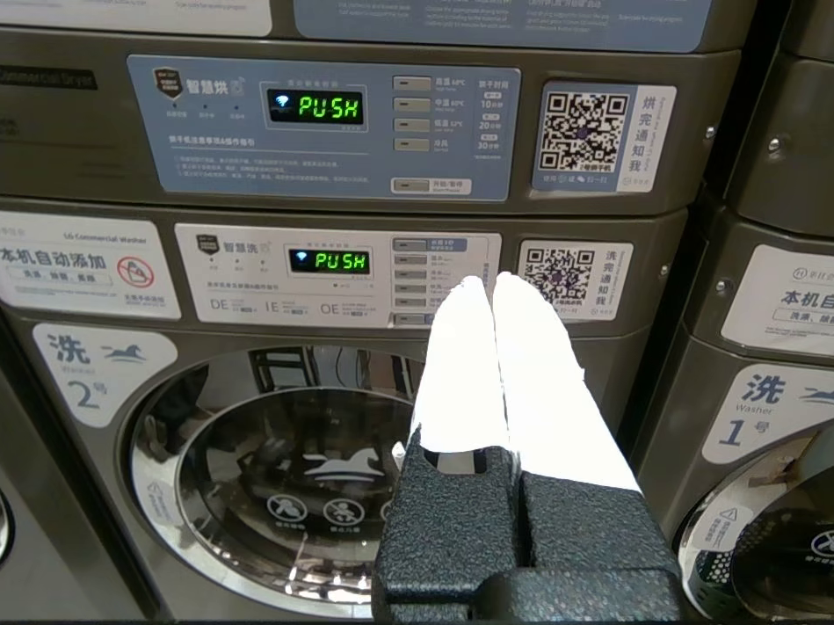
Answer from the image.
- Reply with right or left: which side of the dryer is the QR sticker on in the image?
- left
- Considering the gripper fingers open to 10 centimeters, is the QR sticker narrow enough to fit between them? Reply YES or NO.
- YES
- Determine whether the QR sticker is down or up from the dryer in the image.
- up
